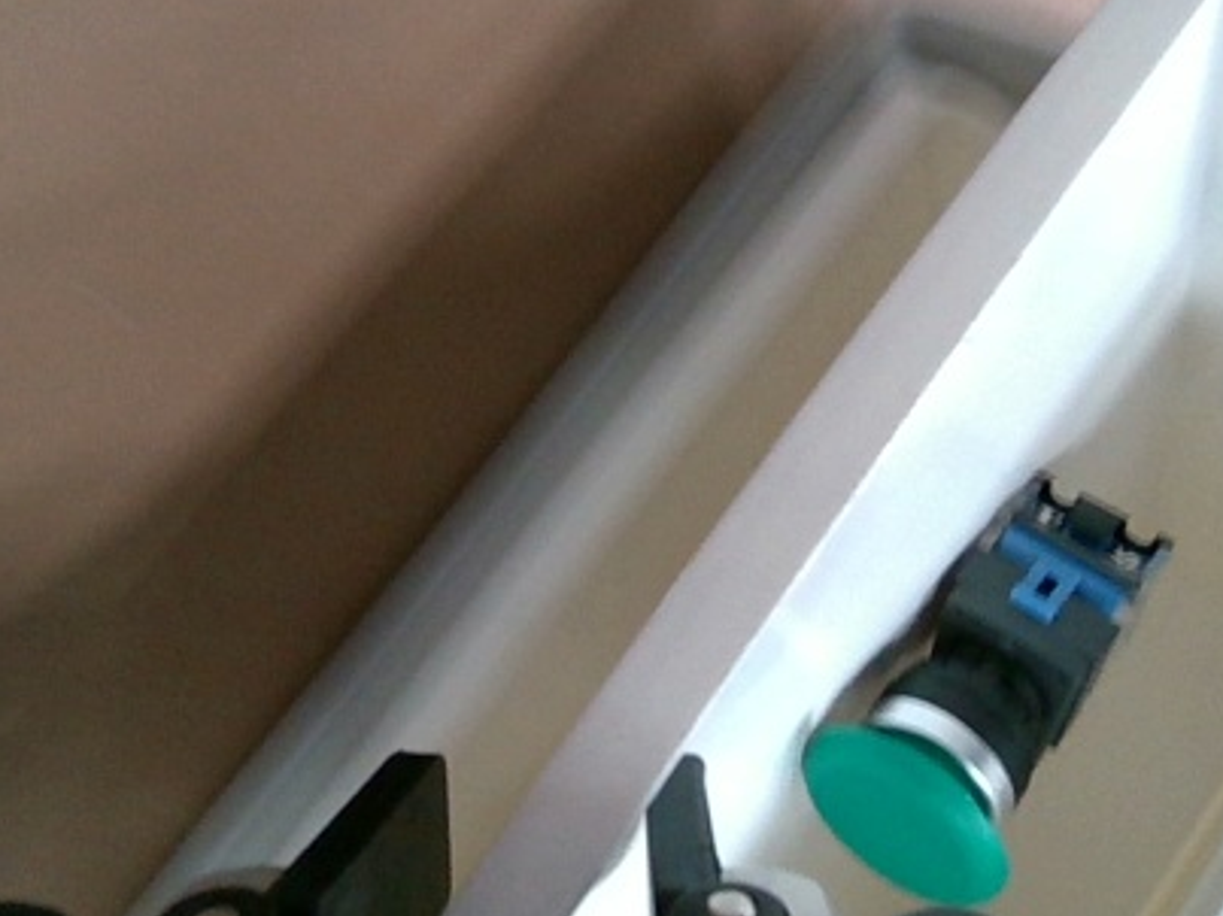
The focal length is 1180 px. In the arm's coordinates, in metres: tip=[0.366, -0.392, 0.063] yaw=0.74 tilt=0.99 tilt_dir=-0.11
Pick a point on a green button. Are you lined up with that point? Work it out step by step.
Green button: pixel (899, 805)
Spot straight below the gripper: (252, 539)
Gap right in the image: about 0.061 m
Gap up in the image: about -0.047 m
Image right, in the arm's axes = (cos(yaw), sin(yaw)) = (cos(0.74), sin(0.74)) = (0.738, 0.674)
Image up, in the arm's axes = (-sin(yaw), cos(yaw)) = (-0.674, 0.738)
Move = gap right * image right + gap up * image up = 0.061 * (0.738, 0.674) + (-0.047) * (-0.674, 0.738) = (0.077, 0.006) m
Goal = tip + move = (0.366, -0.392) + (0.077, 0.006) = (0.443, -0.386) m
Length of the move = sqrt(0.077^2 + 0.006^2) = 0.077 m
Lined up (within 0.02 m)? 0.077 >= 0.02, so no
